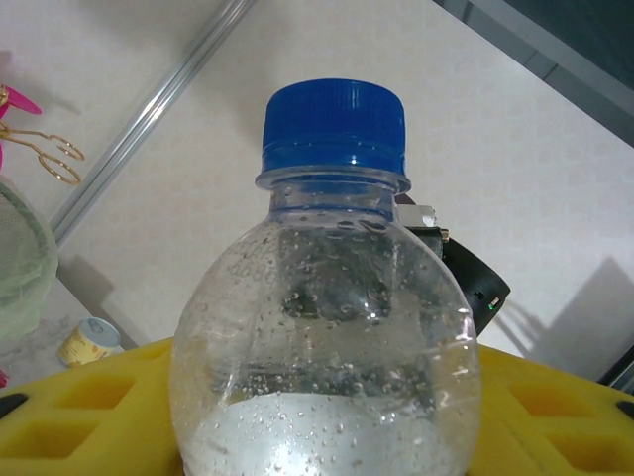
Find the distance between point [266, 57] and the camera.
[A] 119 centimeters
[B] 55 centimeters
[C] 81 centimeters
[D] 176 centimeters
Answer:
C
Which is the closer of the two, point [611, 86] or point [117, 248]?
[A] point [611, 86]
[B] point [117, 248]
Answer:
B
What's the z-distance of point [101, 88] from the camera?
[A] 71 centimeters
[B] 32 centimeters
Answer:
A
